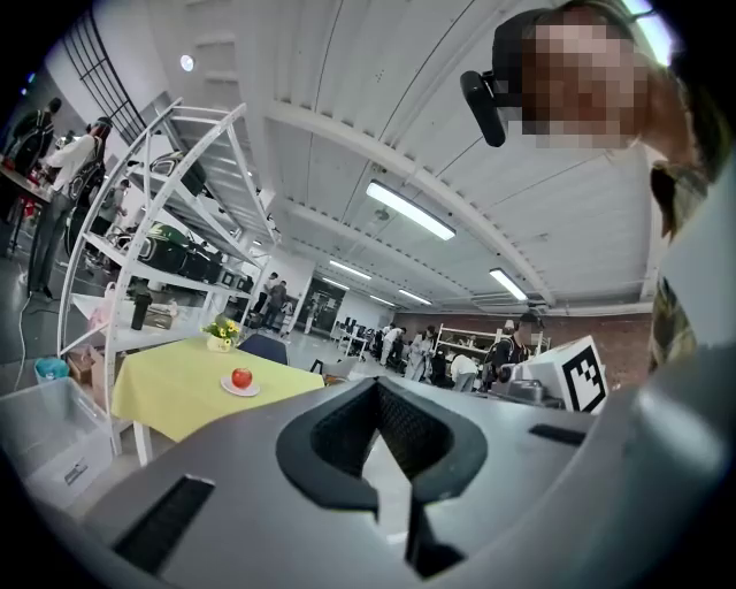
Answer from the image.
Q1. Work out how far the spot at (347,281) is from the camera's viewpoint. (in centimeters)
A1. 574.3 centimeters.

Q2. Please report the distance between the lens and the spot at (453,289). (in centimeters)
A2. 419.1 centimeters.

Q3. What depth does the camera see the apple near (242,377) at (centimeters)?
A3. 52.5 centimeters.

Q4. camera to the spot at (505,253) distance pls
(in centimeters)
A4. 211.4 centimeters.

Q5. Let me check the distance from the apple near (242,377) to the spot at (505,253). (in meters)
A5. 3.028 meters.

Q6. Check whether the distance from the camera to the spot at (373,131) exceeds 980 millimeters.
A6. Yes.

